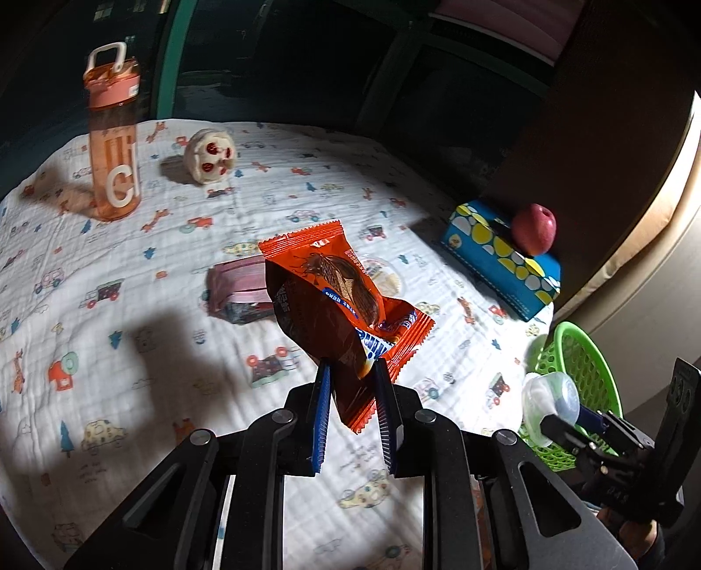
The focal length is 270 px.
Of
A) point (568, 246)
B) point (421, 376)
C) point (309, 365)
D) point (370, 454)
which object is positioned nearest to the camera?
point (370, 454)

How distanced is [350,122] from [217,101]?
429mm

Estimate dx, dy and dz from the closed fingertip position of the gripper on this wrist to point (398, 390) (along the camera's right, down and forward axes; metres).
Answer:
(0.018, 0.000, -0.034)

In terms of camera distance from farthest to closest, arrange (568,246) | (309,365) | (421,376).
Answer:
(568,246) > (421,376) > (309,365)

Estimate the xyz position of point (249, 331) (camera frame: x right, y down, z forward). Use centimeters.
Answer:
(-9.2, 3.1, 23.6)

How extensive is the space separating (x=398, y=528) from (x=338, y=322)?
0.18m

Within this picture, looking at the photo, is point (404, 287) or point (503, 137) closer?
point (404, 287)

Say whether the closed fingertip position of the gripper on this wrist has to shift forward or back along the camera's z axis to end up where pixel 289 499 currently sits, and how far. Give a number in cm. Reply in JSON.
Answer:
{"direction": "forward", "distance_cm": 2.4}

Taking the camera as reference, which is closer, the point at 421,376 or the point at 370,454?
the point at 370,454

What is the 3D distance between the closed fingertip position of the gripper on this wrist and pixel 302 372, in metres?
0.11

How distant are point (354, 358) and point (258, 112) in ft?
2.17

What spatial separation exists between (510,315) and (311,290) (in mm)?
391

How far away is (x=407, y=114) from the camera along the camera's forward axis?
2.230 ft

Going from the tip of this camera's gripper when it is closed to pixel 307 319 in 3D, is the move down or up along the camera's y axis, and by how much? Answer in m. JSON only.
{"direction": "up", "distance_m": 0.024}

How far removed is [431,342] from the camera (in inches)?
11.95

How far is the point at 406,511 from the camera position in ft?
0.55

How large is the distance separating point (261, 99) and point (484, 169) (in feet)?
1.92

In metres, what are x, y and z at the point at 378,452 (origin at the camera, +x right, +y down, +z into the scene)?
(0.024, 0.131, 0.201)

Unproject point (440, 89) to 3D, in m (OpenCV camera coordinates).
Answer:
(0.261, -0.601, 0.571)

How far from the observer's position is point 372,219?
434 millimetres

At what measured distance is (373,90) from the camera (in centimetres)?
64.9

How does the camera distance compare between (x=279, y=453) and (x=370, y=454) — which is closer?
(x=279, y=453)

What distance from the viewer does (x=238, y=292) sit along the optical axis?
0.22 meters

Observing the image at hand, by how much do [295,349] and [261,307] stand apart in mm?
49

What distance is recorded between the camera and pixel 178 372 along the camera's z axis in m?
0.19

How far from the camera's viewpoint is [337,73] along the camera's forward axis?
1.783 feet

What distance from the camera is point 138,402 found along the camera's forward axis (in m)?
0.15
